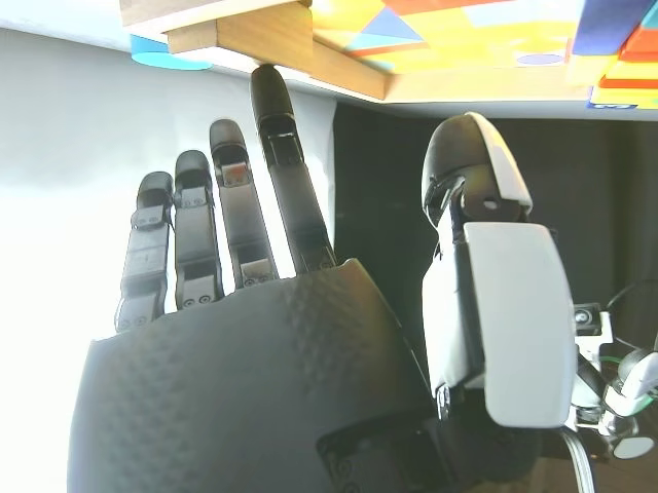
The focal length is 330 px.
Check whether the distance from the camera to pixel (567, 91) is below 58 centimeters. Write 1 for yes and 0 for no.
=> 1
